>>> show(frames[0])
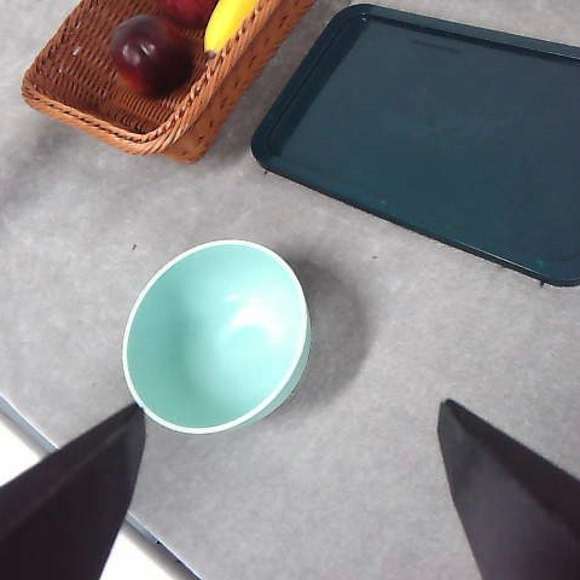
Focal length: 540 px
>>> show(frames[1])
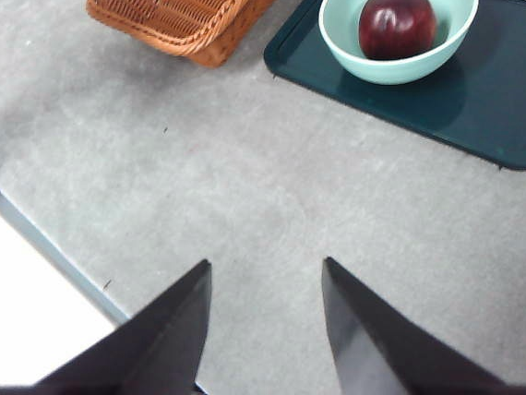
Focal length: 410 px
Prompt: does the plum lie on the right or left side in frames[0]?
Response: Left.

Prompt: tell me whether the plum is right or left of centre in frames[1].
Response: Right.

